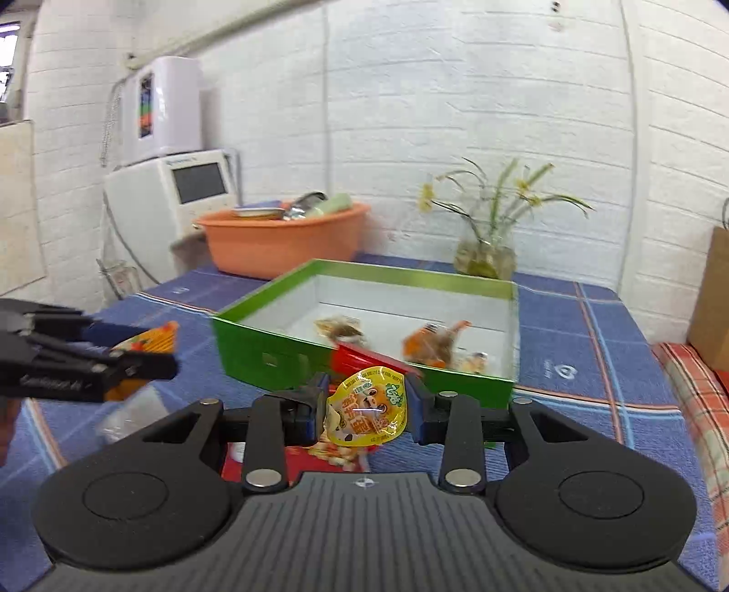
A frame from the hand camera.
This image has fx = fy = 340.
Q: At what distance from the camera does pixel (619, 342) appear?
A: Approx. 36.7 cm.
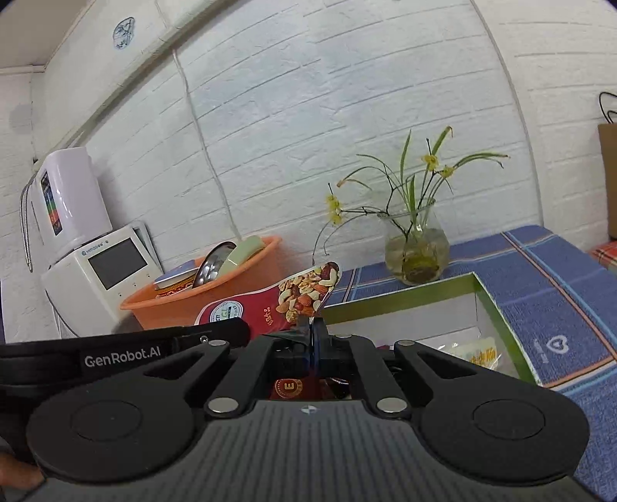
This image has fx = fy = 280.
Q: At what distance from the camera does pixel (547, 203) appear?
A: Approx. 42.7 cm.
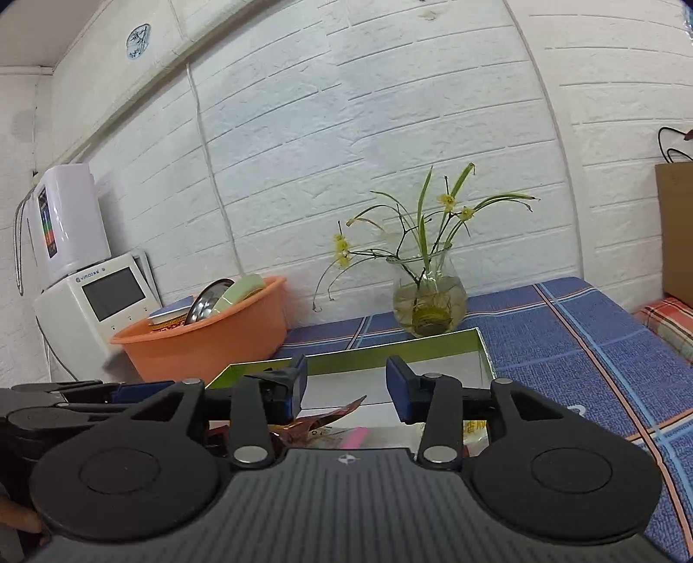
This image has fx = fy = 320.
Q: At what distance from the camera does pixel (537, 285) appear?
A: Approx. 49.9 cm.
